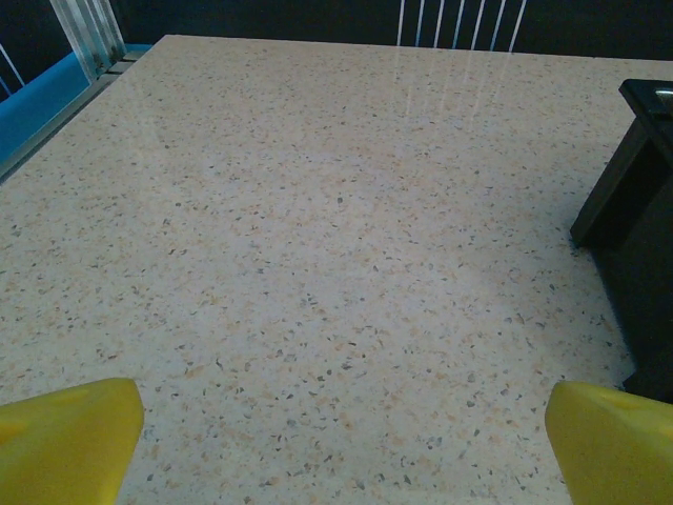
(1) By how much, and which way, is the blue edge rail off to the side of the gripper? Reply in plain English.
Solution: Approximately 11.5 inches to the left.
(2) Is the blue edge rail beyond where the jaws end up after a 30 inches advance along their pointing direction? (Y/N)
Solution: N
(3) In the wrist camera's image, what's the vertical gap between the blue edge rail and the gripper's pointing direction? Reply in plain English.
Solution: About 0.8 inches up.
